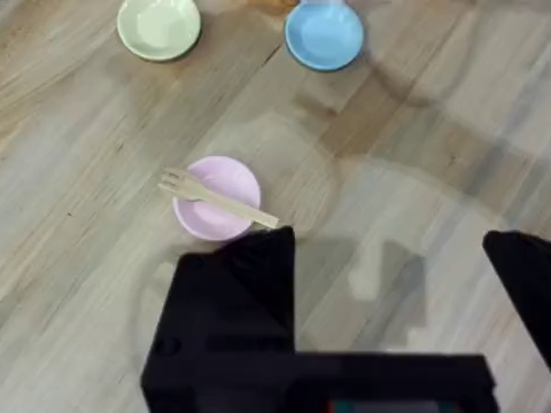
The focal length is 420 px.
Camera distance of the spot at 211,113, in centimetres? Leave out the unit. 41.2
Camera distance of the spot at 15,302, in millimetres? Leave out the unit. 375
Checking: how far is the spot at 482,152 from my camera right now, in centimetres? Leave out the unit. 41.5
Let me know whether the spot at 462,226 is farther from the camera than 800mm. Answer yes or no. no
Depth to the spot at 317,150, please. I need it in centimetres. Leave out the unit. 40.9
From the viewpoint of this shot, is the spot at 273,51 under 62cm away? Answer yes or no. yes
